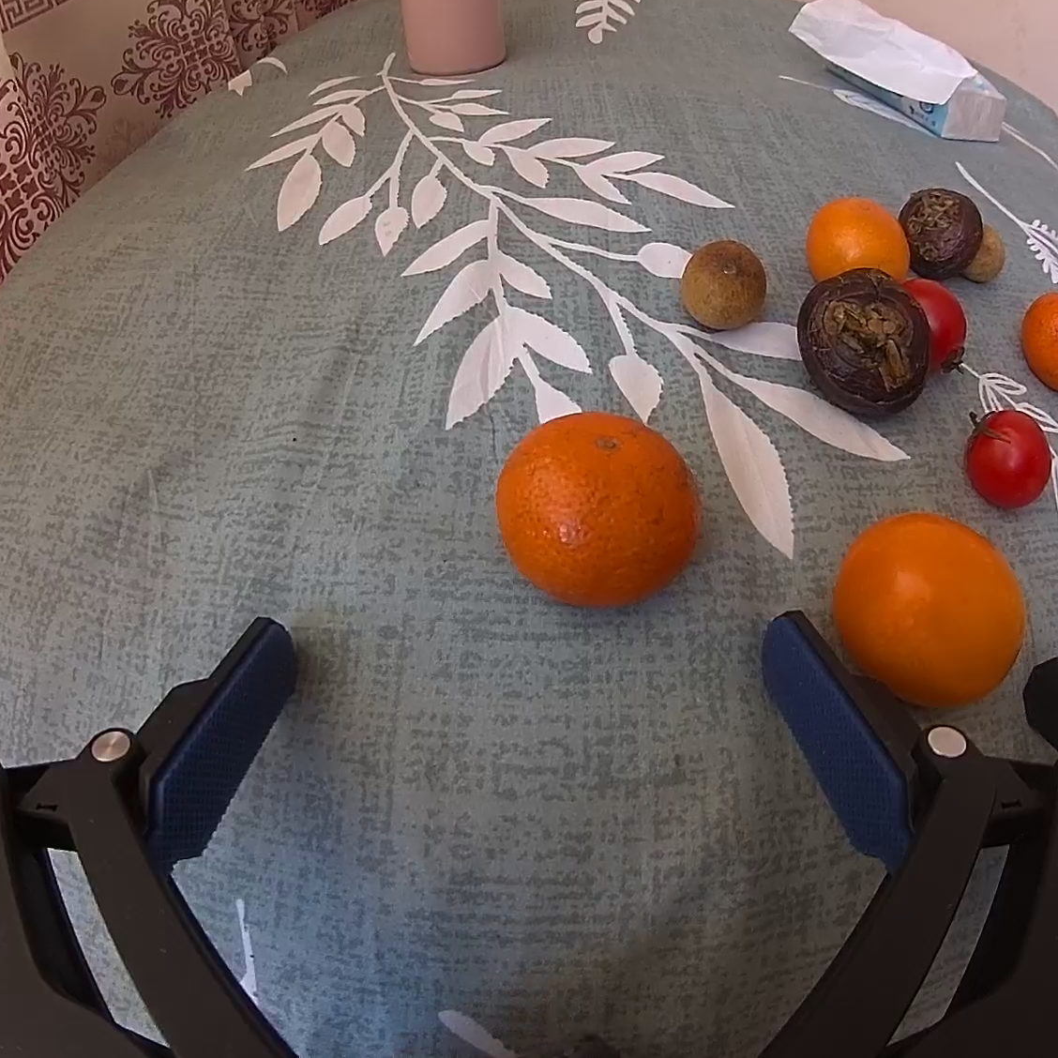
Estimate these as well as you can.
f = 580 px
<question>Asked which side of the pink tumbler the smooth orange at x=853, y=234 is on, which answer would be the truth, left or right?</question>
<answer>Right.</answer>
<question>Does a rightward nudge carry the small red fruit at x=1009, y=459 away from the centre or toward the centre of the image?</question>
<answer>Away from the centre.</answer>
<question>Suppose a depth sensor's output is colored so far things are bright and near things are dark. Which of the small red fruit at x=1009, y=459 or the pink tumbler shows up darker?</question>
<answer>The small red fruit.</answer>
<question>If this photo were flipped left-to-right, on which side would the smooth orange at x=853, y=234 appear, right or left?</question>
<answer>Left.</answer>
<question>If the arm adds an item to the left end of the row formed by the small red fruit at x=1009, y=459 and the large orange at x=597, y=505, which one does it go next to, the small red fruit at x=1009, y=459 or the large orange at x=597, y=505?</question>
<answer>The large orange.</answer>
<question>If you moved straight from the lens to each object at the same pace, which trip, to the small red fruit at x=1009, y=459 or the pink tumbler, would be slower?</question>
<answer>The pink tumbler.</answer>
